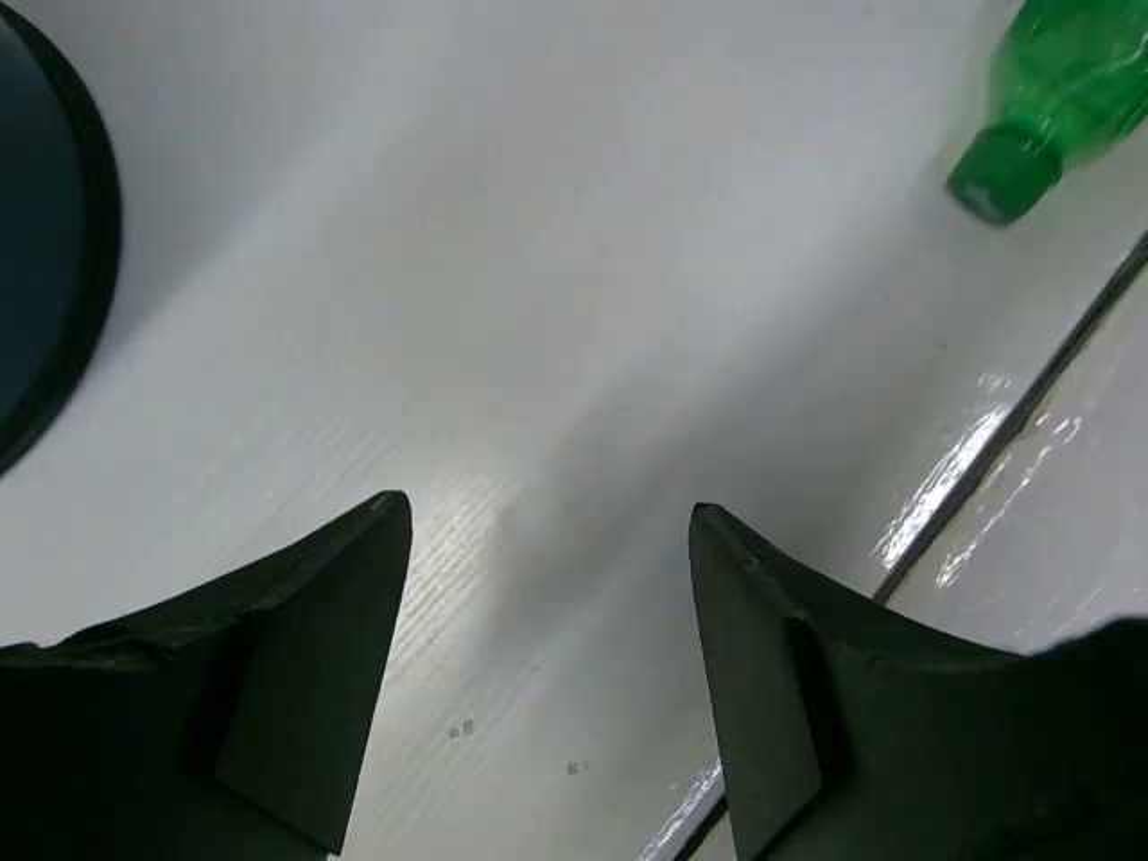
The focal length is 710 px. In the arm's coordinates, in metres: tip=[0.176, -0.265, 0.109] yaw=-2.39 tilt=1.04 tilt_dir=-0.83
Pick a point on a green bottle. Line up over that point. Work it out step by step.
Green bottle: pixel (1069, 67)
Spot straight below the gripper: (552, 529)
Error right in the picture ≈ 0.172 m
Error up in the picture ≈ 0.155 m
Picture right, in the arm's axes = (cos(yaw), sin(yaw)) = (cos(-2.39), sin(-2.39)) = (-0.731, -0.683)
Picture up, in the arm's axes = (-sin(yaw), cos(yaw)) = (0.683, -0.731)
Move = error right × picture right + error up × picture up = 0.172 × (-0.731, -0.683) + 0.155 × (0.683, -0.731) = (-0.020, -0.231) m
Goal = tip + move = (0.176, -0.265) + (-0.020, -0.231) = (0.156, -0.496) m
Distance to move = √((-0.020)² + (-0.231)²) = 0.232 m
Already lined up (within 0.02 m)? 0.232 ≥ 0.02, so no
